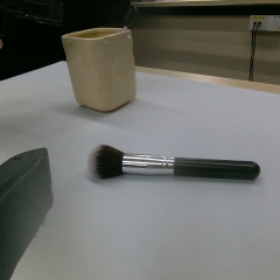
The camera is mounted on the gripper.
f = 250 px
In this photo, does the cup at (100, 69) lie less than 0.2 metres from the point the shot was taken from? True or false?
False
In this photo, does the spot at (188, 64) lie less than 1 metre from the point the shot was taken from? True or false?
False
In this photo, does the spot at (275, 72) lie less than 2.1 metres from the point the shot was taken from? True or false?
True
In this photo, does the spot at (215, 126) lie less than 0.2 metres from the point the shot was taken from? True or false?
False
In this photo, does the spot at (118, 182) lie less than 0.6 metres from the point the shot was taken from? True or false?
True
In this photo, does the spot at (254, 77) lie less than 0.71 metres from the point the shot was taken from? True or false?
False
